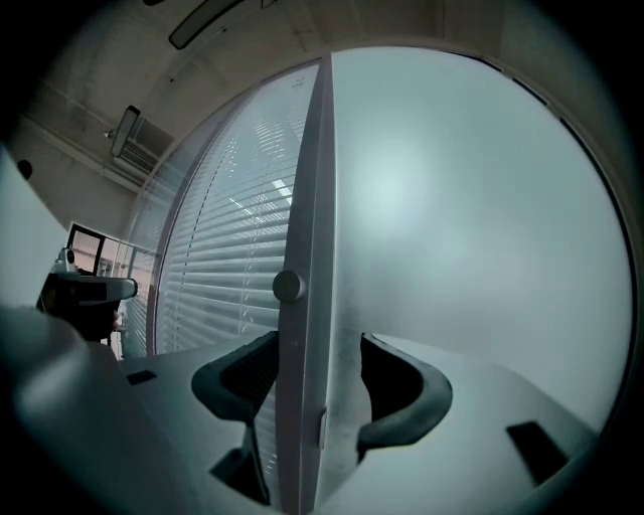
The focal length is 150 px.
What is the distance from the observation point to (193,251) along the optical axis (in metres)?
0.269

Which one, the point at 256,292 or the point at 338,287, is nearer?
the point at 338,287

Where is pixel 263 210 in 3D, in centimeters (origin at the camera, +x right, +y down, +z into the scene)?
(-9.1, -7.4, 22.4)

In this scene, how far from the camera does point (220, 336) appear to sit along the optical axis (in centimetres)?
19.7

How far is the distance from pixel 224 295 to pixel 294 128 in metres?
0.352

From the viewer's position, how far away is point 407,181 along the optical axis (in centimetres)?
16.9

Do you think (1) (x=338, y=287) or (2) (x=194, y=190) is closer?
(1) (x=338, y=287)

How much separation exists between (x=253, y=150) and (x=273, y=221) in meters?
0.231

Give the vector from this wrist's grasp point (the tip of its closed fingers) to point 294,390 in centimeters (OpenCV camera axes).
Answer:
(-2.0, 8.3, 1.8)

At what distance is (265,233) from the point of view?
210 mm

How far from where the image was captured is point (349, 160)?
195 mm

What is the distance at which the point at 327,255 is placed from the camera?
15.2 centimetres

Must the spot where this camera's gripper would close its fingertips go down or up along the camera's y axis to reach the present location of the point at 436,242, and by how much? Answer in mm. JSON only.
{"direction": "up", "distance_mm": 69}

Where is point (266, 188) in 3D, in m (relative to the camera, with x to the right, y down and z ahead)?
(-0.093, -0.117, 0.235)

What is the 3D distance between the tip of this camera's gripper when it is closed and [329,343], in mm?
45

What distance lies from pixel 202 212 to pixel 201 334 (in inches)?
10.31

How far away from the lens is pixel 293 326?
141 millimetres

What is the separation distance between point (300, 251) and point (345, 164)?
5.63 inches

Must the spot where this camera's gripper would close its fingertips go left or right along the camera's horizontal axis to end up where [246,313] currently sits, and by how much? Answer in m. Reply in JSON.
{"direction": "left", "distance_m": 0.097}

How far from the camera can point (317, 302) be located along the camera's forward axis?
0.142 meters

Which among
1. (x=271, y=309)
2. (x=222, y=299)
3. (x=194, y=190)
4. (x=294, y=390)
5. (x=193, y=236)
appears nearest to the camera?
(x=294, y=390)

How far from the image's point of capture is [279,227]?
0.662 feet

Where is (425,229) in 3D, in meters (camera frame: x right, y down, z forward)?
(0.114, -0.030, 0.146)

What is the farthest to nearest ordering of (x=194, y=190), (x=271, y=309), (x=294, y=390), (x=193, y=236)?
(x=194, y=190), (x=193, y=236), (x=271, y=309), (x=294, y=390)

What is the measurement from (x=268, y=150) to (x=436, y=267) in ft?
1.162

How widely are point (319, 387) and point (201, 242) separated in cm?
32.4

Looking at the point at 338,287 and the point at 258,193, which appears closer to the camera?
the point at 338,287
